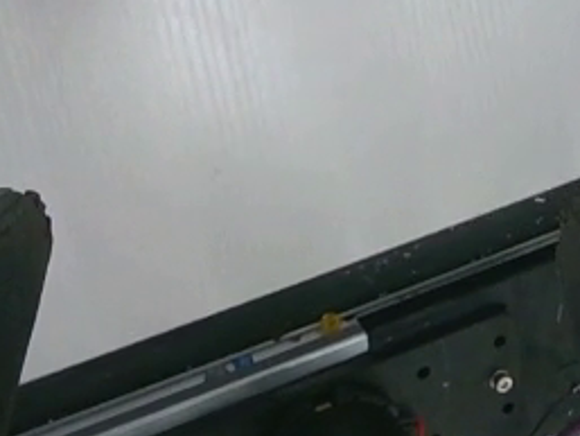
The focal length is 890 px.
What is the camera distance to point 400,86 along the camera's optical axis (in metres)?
0.360

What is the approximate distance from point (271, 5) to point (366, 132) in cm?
6.9

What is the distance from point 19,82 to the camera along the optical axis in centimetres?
31.2

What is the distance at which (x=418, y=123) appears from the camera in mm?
370

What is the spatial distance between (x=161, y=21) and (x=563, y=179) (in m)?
0.202

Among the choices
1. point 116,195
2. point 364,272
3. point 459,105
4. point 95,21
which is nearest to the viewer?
point 95,21

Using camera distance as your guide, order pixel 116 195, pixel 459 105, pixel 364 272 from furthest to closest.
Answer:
pixel 364 272 > pixel 459 105 > pixel 116 195

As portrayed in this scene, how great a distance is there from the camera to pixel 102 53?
316mm

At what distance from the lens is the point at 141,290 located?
1.186ft

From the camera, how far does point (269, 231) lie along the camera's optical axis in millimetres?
369

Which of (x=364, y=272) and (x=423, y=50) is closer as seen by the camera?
(x=423, y=50)

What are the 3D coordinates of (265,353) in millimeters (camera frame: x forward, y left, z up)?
(403, 11, -59)

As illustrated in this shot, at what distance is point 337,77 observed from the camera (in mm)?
349

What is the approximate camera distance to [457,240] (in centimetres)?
41.4

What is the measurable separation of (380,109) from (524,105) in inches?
2.74

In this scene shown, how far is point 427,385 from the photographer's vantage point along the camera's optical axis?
0.426 metres

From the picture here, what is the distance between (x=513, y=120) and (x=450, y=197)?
44mm

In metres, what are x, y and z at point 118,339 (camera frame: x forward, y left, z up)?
(0.368, 0.069, -0.048)

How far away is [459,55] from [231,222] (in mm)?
116

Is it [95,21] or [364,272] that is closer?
[95,21]

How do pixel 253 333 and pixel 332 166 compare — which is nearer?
pixel 332 166

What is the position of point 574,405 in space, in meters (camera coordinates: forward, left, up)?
(0.459, -0.144, -0.094)

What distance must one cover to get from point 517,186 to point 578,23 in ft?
0.255
